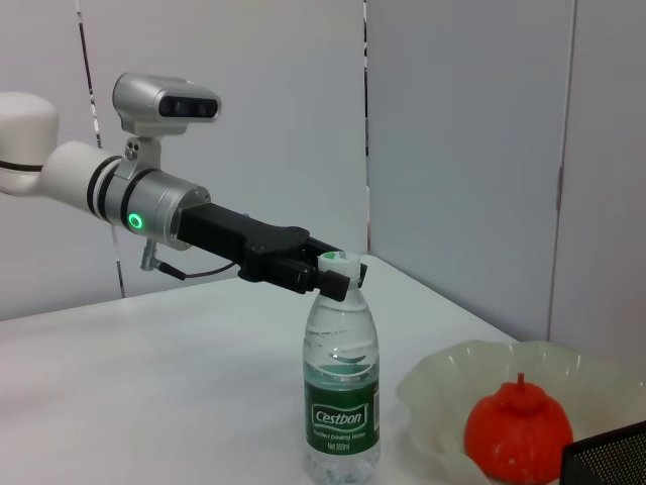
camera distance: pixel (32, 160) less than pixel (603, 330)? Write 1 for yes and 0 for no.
1
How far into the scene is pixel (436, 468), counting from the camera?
Pixel (436, 468) has a depth from the camera of 51.3 cm.
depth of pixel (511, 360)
In this image, the depth of pixel (511, 360) is roughly 59.4 cm.
